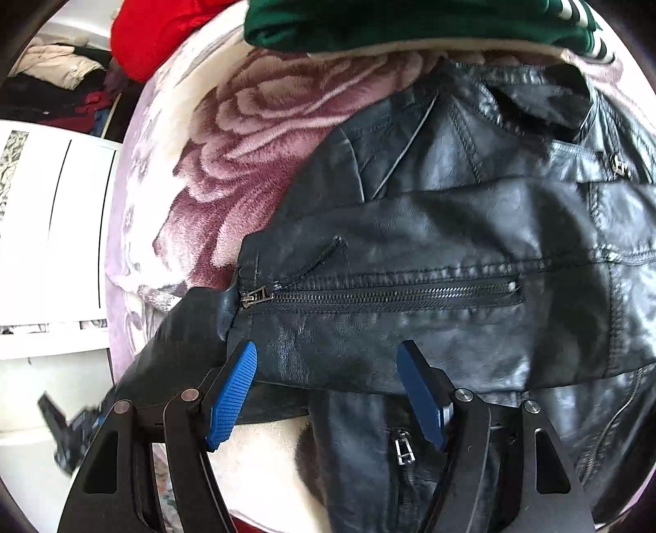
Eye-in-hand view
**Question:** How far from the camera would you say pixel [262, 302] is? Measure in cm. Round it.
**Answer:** 19 centimetres

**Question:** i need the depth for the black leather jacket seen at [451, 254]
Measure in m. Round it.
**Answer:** 0.14 metres

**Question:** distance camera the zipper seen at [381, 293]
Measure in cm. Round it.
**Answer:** 15 centimetres

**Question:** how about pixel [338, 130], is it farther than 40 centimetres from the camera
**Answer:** no

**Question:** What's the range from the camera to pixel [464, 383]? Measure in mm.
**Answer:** 133 millimetres

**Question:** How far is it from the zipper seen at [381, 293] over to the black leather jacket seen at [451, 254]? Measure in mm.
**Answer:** 49 millimetres

